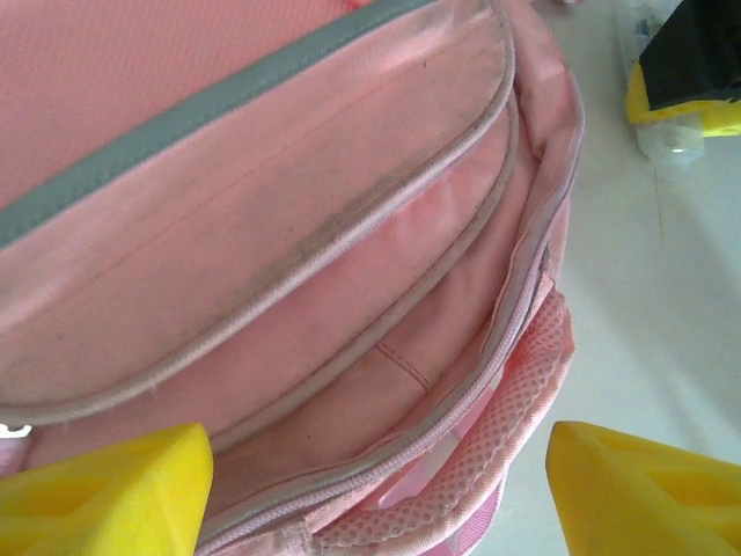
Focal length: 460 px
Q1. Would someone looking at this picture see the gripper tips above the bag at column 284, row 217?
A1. no

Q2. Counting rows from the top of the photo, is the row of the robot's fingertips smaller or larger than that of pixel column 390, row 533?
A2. smaller

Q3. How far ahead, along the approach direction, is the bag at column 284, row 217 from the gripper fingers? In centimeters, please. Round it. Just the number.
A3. 7

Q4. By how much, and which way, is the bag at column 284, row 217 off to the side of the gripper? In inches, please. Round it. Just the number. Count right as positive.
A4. -1

